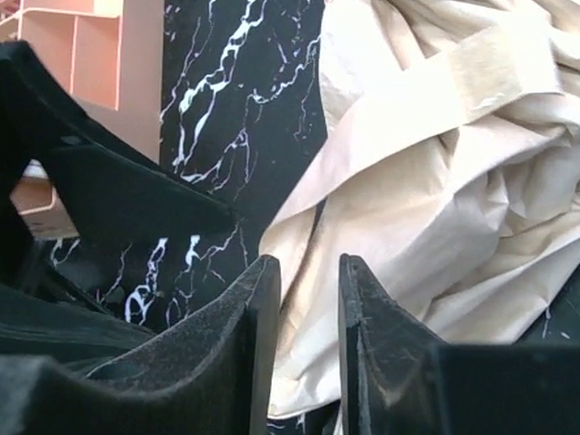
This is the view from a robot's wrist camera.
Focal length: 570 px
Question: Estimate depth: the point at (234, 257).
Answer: 40.8 cm

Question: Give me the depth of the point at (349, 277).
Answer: 12.2 cm

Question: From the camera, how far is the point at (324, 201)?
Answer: 22.0 cm

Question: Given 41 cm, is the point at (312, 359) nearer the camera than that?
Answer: yep

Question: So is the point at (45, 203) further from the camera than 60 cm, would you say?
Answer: nope

